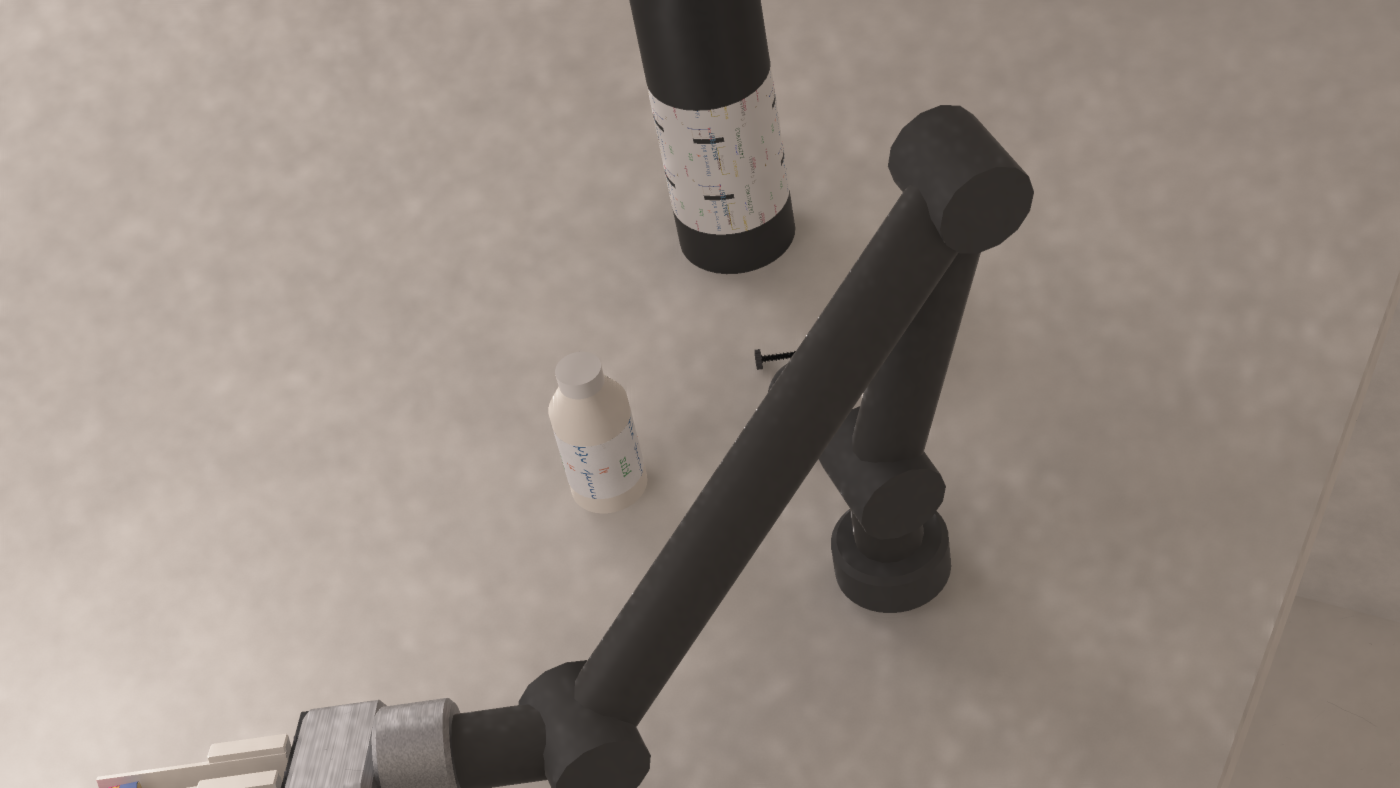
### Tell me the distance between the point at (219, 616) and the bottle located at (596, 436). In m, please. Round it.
~0.3 m

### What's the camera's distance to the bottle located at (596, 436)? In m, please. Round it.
~1.3 m

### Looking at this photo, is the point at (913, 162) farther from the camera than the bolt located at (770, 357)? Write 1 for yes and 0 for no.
0

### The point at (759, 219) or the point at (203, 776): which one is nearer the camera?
the point at (203, 776)

